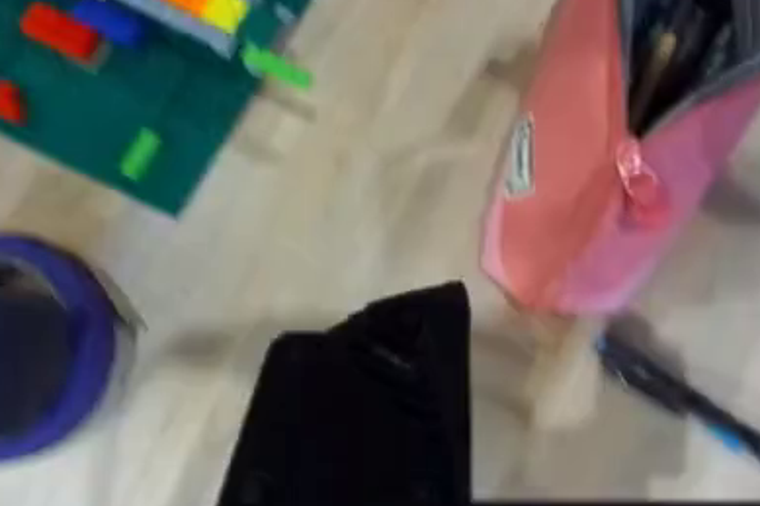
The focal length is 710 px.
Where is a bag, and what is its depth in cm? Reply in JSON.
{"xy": [604, 178], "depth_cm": 28.3}
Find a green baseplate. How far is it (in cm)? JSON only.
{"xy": [163, 88], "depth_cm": 36.1}
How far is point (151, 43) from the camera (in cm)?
36.4
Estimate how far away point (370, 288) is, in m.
0.35
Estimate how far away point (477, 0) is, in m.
0.39
